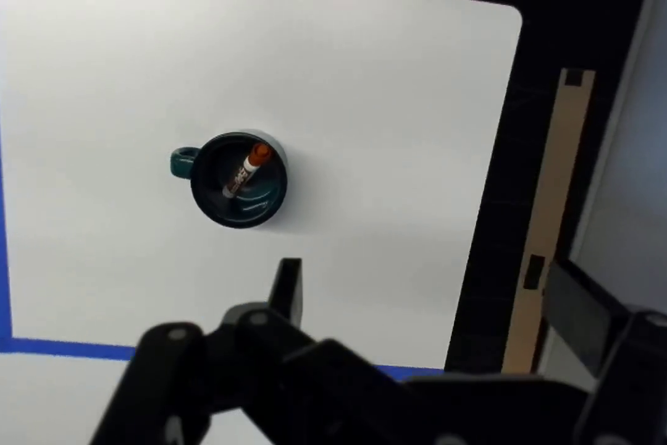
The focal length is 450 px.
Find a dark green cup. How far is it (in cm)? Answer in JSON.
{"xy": [260, 199], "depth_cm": 55.8}
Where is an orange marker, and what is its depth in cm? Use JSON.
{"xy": [244, 175], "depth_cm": 50.2}
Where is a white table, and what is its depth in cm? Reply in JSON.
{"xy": [382, 142], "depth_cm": 57.6}
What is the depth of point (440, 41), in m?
0.543
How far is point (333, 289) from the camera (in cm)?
63.3
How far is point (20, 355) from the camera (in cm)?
63.3
